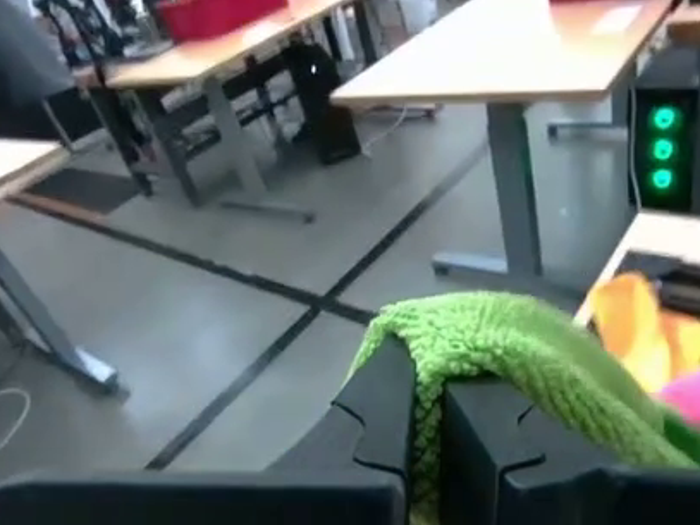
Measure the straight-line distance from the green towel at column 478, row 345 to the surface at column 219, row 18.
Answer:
It comes to 2.94 meters.
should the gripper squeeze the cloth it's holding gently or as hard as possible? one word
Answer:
Gently
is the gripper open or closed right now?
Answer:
Closed, pinching a cloth
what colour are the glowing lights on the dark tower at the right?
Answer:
They're glowing green.
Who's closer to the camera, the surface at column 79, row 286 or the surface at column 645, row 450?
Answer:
The surface at column 645, row 450, by the look of it.
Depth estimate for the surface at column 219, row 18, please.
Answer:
It's 2.69 meters away.
